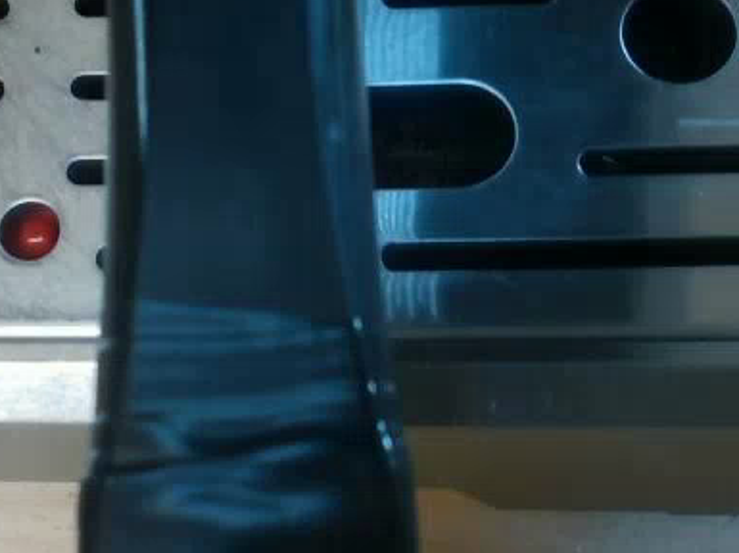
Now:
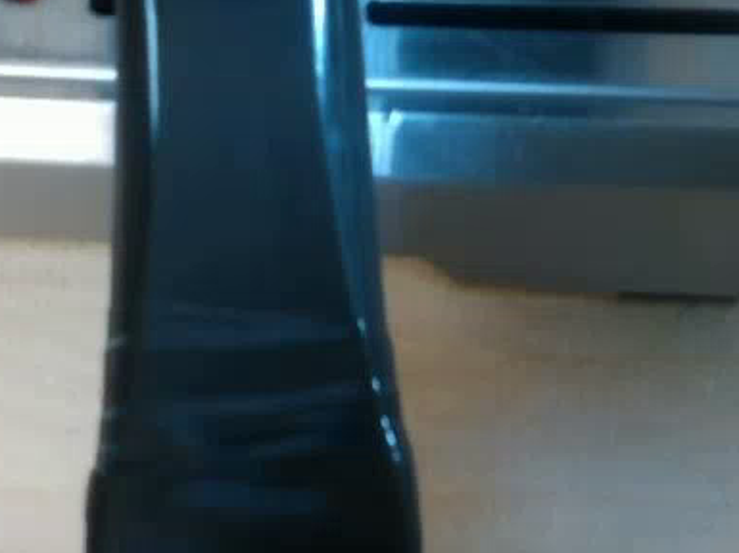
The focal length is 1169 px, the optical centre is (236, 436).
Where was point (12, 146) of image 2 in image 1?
[21, 407]
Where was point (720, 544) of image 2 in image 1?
out of view
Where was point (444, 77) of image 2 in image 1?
[466, 322]
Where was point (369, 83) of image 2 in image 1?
[388, 331]
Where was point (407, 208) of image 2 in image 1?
[436, 449]
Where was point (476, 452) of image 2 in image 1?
out of view
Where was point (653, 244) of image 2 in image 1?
[703, 473]
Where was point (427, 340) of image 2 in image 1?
out of view
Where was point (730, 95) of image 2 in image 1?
out of view
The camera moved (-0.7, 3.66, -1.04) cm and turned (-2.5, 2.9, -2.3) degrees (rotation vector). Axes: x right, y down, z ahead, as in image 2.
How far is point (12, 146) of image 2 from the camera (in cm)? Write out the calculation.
Match in image 1: (21, 407)
Lens distortion: small
With the camera's turn undone = (21, 407) rotated by (2.5, -2.9, 2.3) degrees = (-39, 345)
Disparity in y = 345 - 146 = 199 px
Pixels from centre = 345 - 436 = -91 px
Depth = (focal length × move down - pixels from centre × move ahead) / disparity = (1169 × 3.66 - (-91) × (-1.04)) / 199 = (4278.54 - 94.64) / 199 = 4183.9 / 199 = 21.0 cm
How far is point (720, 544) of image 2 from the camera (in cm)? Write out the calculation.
Match in image 1: out of view, so can't triangulate
Depth ≈ 24.9 cm
